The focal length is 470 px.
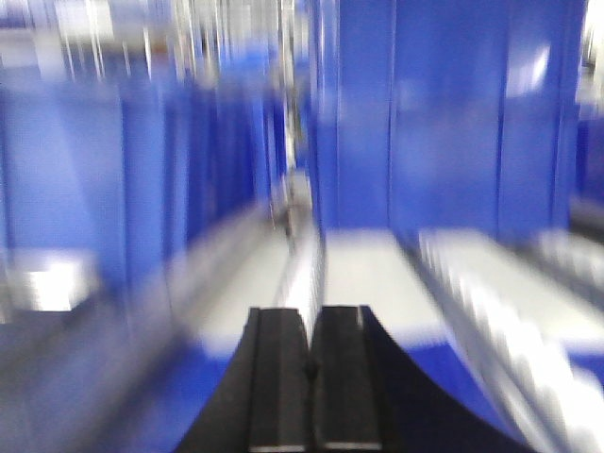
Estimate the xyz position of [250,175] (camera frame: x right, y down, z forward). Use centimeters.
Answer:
(-9.7, -7.0, 88.6)

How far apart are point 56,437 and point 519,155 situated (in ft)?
1.78

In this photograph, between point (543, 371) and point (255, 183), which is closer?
point (543, 371)

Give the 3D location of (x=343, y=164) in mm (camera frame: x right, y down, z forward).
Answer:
(51, -58, 575)

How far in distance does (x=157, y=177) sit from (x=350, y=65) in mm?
284

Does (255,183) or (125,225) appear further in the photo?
(255,183)

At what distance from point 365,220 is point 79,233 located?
33.7cm

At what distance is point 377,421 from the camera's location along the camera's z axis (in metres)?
0.07

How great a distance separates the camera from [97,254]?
0.38m

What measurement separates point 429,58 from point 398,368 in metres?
0.53

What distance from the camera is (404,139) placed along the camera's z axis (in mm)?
565

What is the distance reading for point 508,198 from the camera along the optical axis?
1.909 feet

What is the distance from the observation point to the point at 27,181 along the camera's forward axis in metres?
0.37

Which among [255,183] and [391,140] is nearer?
[391,140]

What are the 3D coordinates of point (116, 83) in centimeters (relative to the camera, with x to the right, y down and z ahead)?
(-14.1, -9.8, 35.7)

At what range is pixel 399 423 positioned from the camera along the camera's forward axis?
6.8 cm

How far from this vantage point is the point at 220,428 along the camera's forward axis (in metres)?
0.07

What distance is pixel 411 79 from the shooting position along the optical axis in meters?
0.55

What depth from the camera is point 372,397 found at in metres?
0.08

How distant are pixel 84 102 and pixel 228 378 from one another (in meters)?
0.33

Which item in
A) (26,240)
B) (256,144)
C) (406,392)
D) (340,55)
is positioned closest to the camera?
(406,392)

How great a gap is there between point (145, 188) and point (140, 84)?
8.2 centimetres

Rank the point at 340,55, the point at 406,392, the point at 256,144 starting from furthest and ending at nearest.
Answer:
the point at 256,144
the point at 340,55
the point at 406,392
